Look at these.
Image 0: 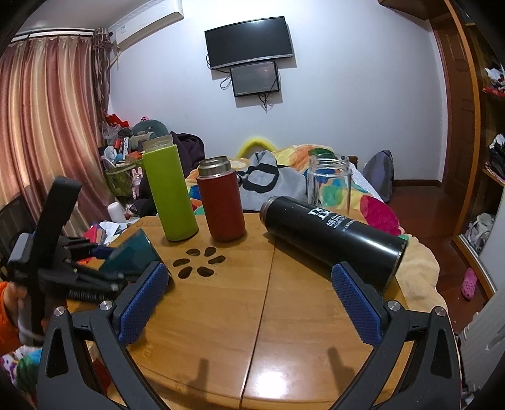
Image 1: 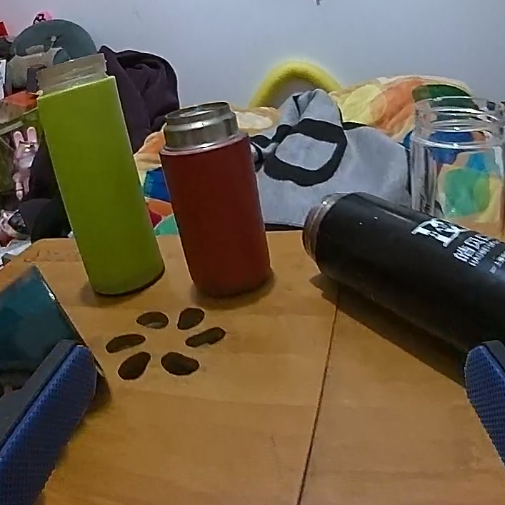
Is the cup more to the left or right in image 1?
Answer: Left
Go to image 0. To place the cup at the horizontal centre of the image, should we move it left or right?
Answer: Right
